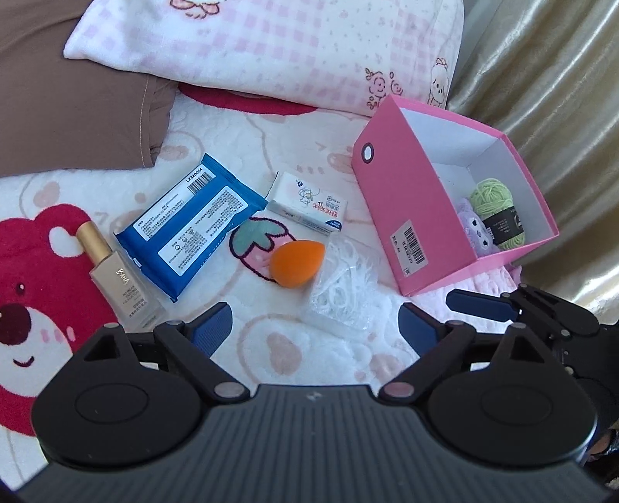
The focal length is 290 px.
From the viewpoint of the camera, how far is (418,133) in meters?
0.363

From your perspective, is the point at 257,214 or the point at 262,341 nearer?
the point at 262,341

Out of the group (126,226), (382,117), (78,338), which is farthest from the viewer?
(382,117)

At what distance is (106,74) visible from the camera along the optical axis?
197 millimetres

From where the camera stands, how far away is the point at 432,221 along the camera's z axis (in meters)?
0.253

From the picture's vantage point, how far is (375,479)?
3.6cm

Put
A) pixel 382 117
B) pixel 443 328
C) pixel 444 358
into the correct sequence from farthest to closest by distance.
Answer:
1. pixel 382 117
2. pixel 443 328
3. pixel 444 358

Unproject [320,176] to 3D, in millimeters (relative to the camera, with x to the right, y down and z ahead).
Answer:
(10, -75, 344)

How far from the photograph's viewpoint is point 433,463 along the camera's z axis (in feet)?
0.124

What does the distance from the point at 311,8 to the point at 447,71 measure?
13.70 inches

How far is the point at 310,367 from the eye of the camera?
23.6 centimetres

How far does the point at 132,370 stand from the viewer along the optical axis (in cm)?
6.1

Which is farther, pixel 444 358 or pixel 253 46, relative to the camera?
pixel 253 46

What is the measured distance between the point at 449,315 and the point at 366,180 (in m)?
0.196

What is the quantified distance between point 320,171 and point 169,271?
0.695 ft

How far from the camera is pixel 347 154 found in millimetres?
382

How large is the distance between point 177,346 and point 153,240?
0.600 feet

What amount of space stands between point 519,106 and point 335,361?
71.5 centimetres

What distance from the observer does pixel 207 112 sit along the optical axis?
0.320m

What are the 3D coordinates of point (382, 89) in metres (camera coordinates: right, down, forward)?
(0.112, -0.235, 0.406)

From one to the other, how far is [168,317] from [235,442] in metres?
0.201

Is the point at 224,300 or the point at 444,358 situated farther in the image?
the point at 224,300

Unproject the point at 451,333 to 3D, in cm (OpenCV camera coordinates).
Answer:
(4.7, 3.2, 8.5)
